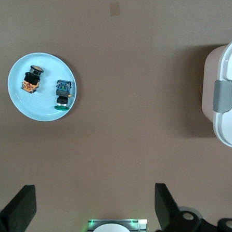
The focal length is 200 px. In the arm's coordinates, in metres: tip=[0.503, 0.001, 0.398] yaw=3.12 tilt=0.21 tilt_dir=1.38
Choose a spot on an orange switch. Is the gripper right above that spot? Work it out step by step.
Orange switch: pixel (32, 80)
Where the gripper would land: (110, 91)
Gap right in the picture ≈ -0.201 m
Gap up in the picture ≈ 0.039 m
Picture right, in the arm's axes = (cos(yaw), sin(yaw)) = (cos(3.12), sin(3.12)) = (-1.000, 0.022)
Picture up, in the arm's axes = (-sin(yaw), cos(yaw)) = (-0.022, -1.000)
Move = gap right · picture right + gap up · picture up = -0.201 · (-1.000, 0.022) + 0.039 · (-0.022, -1.000) = (0.200, -0.043) m
New position = tip + move = (0.503, 0.001) + (0.200, -0.043) = (0.703, -0.042) m
Distance to move = √(0.200² + (-0.043)²) = 0.205 m
Lined up (within 0.02 m)? 0.205 ≥ 0.02, so no
